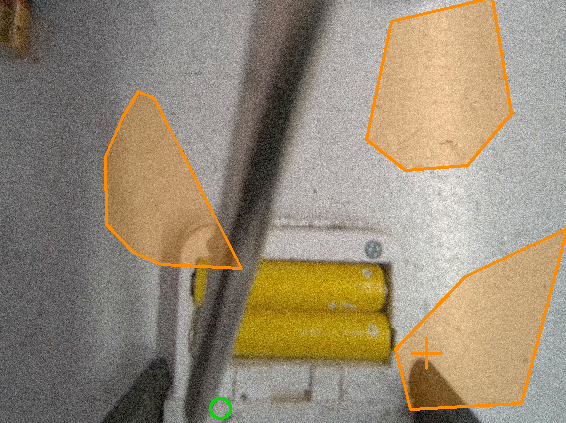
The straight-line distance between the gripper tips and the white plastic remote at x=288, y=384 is 1 cm.
